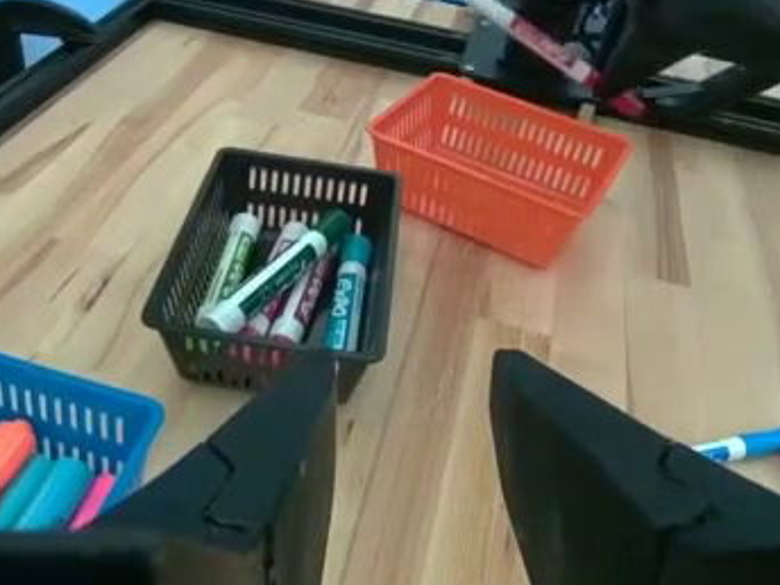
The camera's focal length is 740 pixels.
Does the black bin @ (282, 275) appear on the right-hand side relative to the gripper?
No

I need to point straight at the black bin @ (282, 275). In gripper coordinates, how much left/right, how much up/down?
Left: 4.9 cm / down: 8.9 cm

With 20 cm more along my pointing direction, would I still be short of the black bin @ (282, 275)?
Yes

